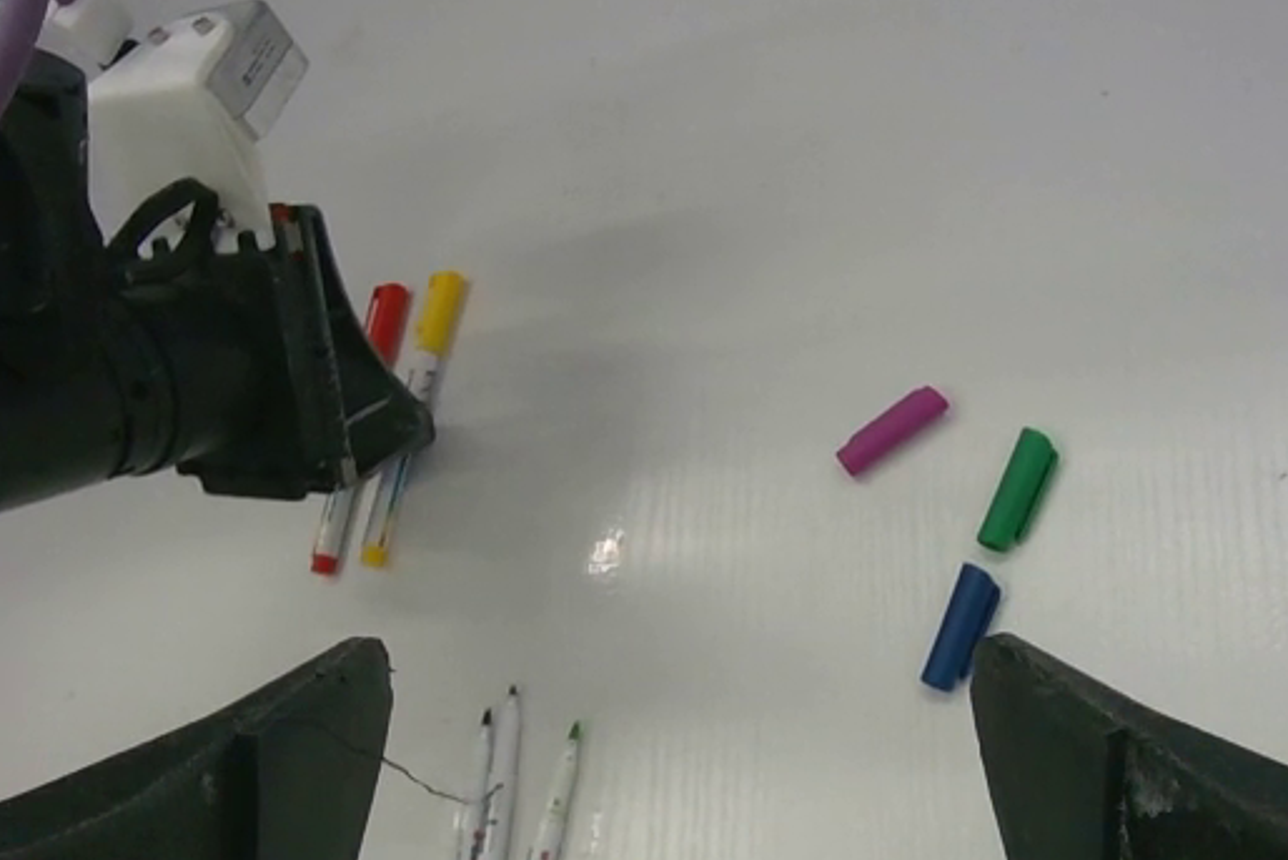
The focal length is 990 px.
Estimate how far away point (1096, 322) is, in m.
0.340
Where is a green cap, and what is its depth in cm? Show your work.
Location: (1033, 460)
Endpoints: (996, 549), (1044, 433)
Size in pixels = √((1044 − 996)² + (549 − 433)²) = 126 px
Actual size ≈ 4.2 cm
Distance from the camera = focal length × actual size / size in pixels = 990 × 4.2 / 126 = 33.0 cm
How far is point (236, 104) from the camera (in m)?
0.297
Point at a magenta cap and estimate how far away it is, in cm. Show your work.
Location: (923, 404)
Endpoints: (842, 465), (939, 394)
Size in pixels = √((939 − 842)² + (465 − 394)²) = 120 px
Actual size ≈ 4.2 cm
Distance from the camera = focal length × actual size / size in pixels = 990 × 4.2 / 120 = 34.6 cm
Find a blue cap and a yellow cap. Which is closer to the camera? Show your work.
Blue cap: at (973, 605), depth ≈ 31.7 cm
Yellow cap: at (437, 317), depth ≈ 44.6 cm
Comparison: 31.7 < 44.6
Closer to the camera: blue cap
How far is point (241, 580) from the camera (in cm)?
44.8
